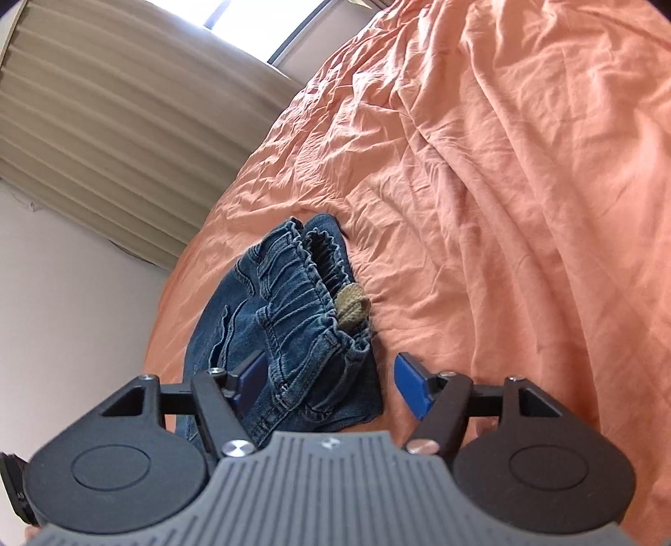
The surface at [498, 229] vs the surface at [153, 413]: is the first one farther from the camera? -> yes
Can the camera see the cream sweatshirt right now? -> no
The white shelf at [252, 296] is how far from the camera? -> I can't tell, because I don't see any white shelf.
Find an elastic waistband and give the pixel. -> [310, 286]
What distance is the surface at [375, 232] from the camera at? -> 23.8 cm
